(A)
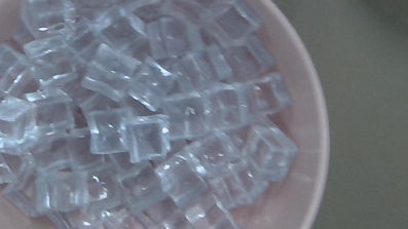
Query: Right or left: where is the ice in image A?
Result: left
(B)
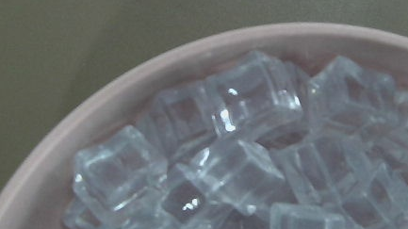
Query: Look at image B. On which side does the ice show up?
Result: left
